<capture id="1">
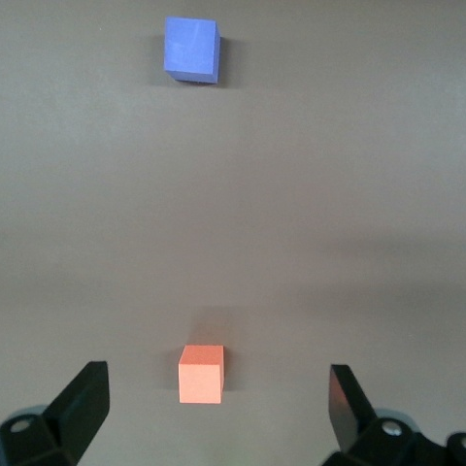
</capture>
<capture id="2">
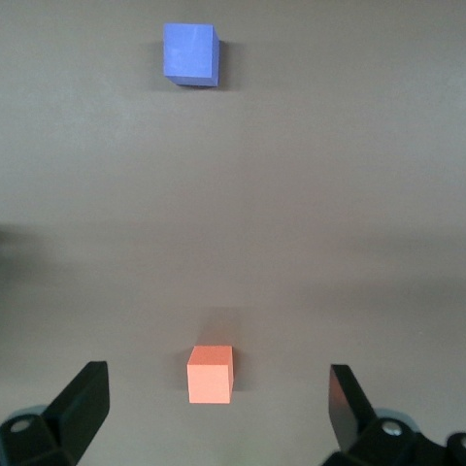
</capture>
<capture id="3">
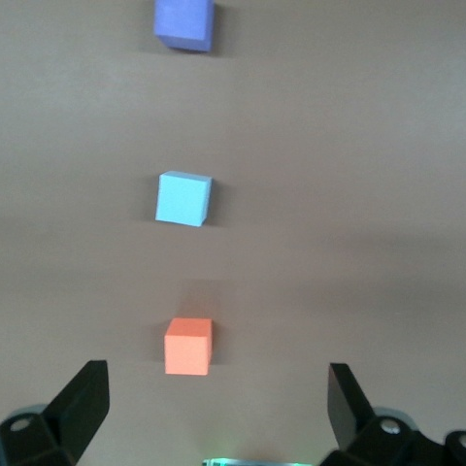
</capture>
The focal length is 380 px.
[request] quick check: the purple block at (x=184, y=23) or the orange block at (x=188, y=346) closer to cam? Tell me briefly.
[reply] The purple block sits closer.
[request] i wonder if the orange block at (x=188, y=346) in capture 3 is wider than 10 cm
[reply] nope
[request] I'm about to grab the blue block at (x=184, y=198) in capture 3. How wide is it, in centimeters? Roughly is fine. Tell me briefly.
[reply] It measures about 7 cm.
